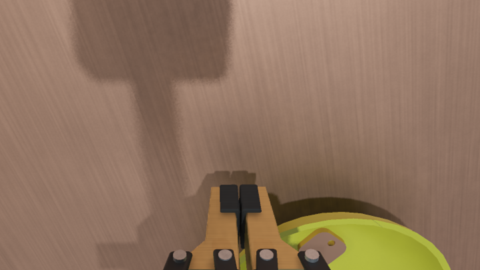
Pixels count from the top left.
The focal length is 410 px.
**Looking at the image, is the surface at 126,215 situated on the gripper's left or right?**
left

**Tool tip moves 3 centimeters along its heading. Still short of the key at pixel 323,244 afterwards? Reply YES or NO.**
NO

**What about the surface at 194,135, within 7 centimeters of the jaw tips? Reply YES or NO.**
YES

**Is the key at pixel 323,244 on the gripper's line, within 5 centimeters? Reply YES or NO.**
NO

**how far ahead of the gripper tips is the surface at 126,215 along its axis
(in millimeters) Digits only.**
22

